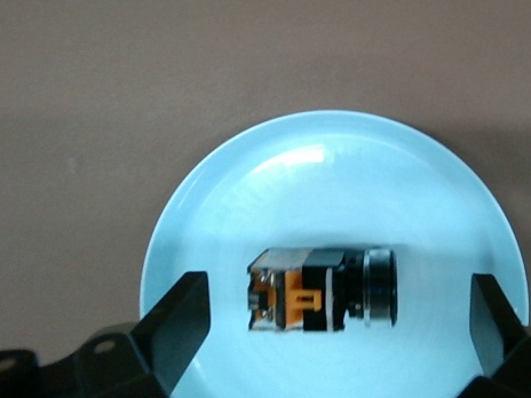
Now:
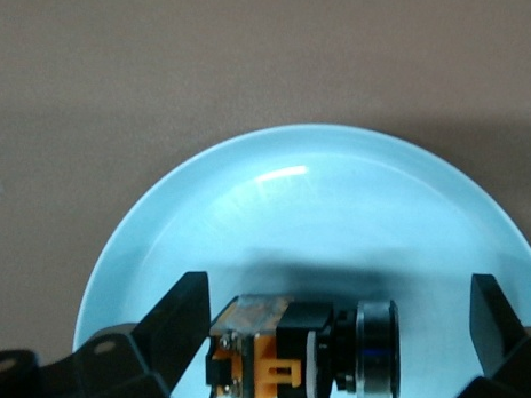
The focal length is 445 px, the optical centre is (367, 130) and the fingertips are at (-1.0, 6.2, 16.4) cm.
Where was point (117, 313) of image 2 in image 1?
[171, 272]
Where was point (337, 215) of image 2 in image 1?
[348, 184]
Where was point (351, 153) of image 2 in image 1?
[360, 135]
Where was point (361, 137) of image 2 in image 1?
[367, 122]
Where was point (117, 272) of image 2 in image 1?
[172, 231]
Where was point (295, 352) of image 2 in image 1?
[317, 284]
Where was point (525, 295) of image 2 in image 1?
[502, 266]
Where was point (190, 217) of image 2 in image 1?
[229, 187]
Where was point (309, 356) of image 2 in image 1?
[327, 287]
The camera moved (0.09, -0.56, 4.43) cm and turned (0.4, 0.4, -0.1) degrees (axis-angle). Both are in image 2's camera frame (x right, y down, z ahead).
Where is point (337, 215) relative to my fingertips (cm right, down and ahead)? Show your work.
Same point in image 1: (348, 184)
Lens distortion: small
With the camera's turn undone = (348, 184) rotated by (-0.4, -0.4, 0.1) degrees = (345, 187)
Shift in y = 187 - 215 = -28 px
Pixels from centre = 187 - 130 = 57 px
Depth = (focal length * move down - pixels from centre * move ahead) / shift = (445 * (-0.56) - 57 * 4.43) / (-28) = (-249.2 - 252.51) / (-28) = -501.71 / (-28) = 17.9 cm
Right of the camera = (x - centre x) * depth / focal length = (337 - 367) * 17.9 / 445 = -1.2 cm
Down from the camera = (y - centre y) * depth / focal length = (215 - 130) * 17.9 / 445 = 3.4 cm
Offset = (right, down, depth) - fingertips = (-1.2, 3.4, 17.9) - (-1.0, 6.2, 16.4) = (-0.2, -2.8, 1.5) cm
Would closing now pinch that exact spot? no
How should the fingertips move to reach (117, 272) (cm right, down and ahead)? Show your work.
Same point in image 1: (172, 231)
Lens distortion: small
With the camera's turn undone = (172, 231) rotated by (-0.4, -0.4, 0.1) degrees = (168, 234)
Shift in x = 168 - 117 = 51 px
Pixels from centre = 168 - 367 = -199 px
Depth = (focal length * move right - pixels from centre * move ahead) / shift = (445 * 0.09 - (-199) * 4.43) / 51 = (40.05 - (-881.57)) / 51 = 921.62 / 51 = 18.1 cm
Right of the camera = (x - centre x) * depth / focal length = (117 - 367) * 18.1 / 445 = -10.2 cm
Down from the camera = (y - centre y) * depth / focal length = (272 - 130) * 18.1 / 445 = 5.8 cm
Offset = (right, down, depth) - fingertips = (-10.2, 5.8, 18.1) - (-1.0, 6.2, 16.4) = (-9.2, -0.4, 1.7) cm
Would closing now pinch that exact spot? no
